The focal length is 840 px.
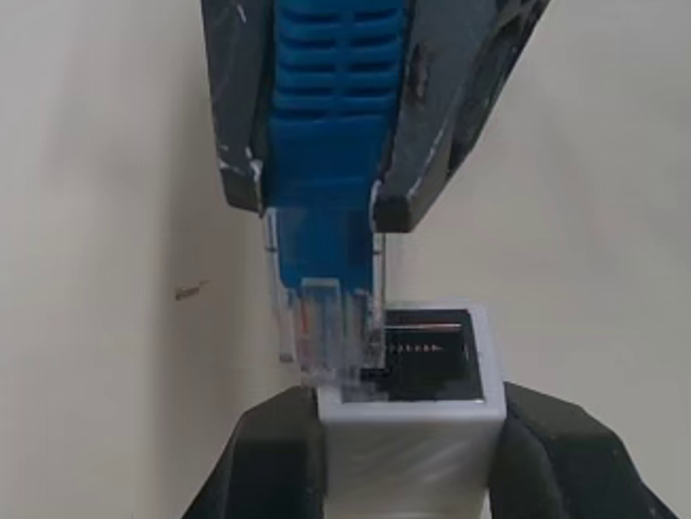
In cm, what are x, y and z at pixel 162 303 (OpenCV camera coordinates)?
(-3.1, 0.8, 14.3)

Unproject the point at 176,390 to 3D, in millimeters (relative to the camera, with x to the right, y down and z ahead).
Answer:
(-26, 21, 130)

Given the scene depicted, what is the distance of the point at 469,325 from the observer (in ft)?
0.320

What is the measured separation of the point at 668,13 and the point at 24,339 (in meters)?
0.182

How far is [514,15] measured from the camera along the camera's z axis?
0.076 meters

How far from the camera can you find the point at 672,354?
0.456ft

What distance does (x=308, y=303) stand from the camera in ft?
0.276

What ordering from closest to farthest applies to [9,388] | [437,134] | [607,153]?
1. [437,134]
2. [9,388]
3. [607,153]

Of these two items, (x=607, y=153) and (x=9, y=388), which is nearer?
(x=9, y=388)

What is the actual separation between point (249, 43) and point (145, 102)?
119mm

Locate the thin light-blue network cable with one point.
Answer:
[338,41]

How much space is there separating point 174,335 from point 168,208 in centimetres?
3.2

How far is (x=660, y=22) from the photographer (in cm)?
22.2

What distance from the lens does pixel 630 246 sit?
158 millimetres

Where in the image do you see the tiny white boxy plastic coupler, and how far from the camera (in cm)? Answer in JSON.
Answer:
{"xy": [405, 443], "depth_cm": 9.2}

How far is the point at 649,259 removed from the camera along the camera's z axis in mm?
156

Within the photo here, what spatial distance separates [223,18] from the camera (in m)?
0.074

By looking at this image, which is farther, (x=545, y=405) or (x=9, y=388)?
(x=9, y=388)

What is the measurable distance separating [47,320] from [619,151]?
4.74 inches
